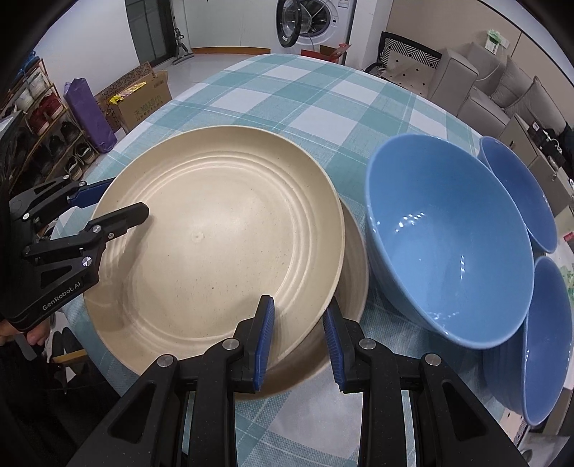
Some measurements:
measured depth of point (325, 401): 14.2 centimetres
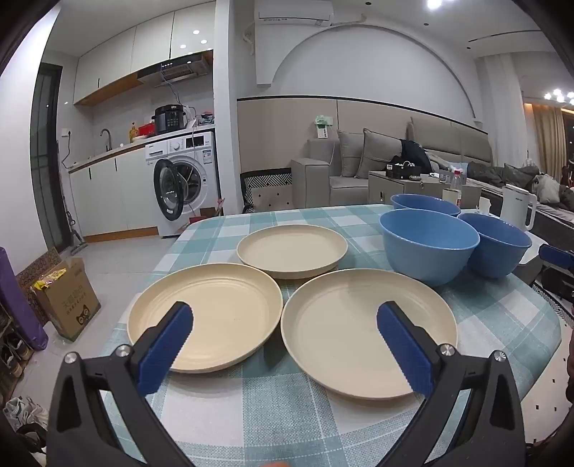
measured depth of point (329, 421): 12.6 centimetres
